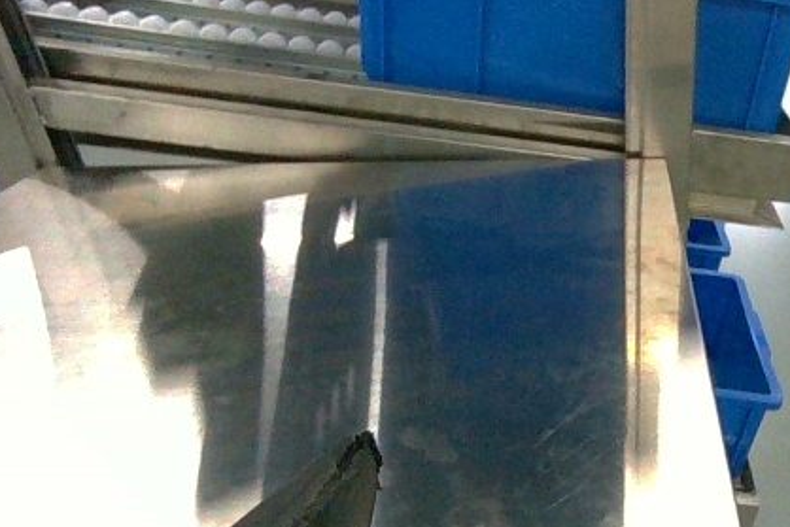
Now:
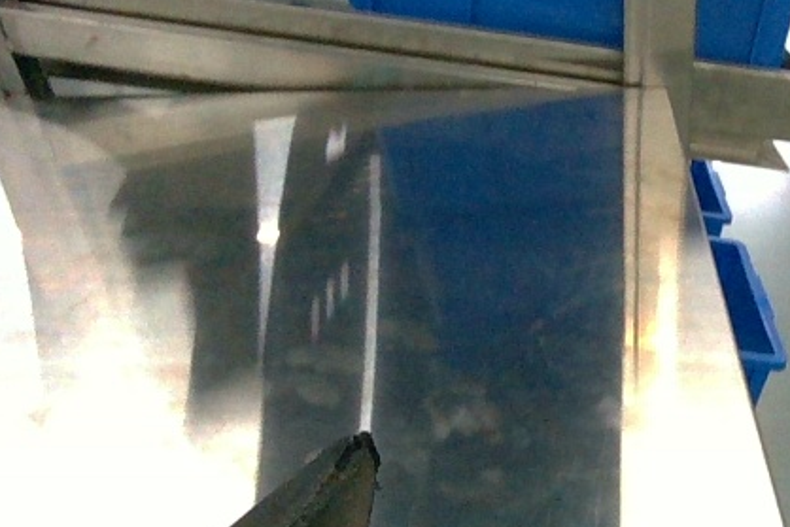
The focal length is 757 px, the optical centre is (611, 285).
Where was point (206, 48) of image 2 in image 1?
[228, 120]
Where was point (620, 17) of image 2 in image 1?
[622, 89]
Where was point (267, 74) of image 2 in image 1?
[285, 144]
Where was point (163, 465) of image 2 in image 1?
out of view
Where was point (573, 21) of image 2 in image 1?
[577, 89]
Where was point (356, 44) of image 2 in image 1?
[369, 114]
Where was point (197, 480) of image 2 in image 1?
out of view
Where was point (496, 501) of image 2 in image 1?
out of view
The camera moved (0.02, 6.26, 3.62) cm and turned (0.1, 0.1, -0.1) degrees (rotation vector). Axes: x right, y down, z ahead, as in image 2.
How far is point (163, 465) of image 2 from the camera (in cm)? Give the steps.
In image 1: out of view, so can't triangulate
Depth ≈ 28.7 cm
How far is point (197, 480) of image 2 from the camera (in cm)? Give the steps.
In image 1: out of view, so can't triangulate
Depth ≈ 28.1 cm
